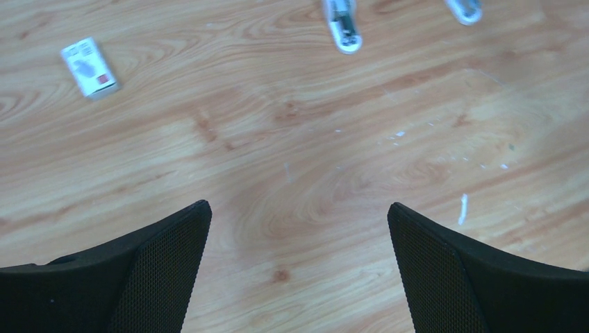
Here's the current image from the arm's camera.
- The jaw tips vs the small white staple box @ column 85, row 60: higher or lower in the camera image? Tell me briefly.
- In the camera image, the jaw tips appear lower than the small white staple box @ column 85, row 60.
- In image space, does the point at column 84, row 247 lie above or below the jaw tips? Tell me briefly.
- In the shot, the point at column 84, row 247 is below the jaw tips.
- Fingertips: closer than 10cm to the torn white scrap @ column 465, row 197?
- no
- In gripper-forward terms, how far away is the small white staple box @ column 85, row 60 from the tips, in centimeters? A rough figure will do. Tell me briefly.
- 19cm forward.
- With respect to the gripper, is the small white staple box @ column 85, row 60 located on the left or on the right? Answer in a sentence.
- Pretty sure it's left.
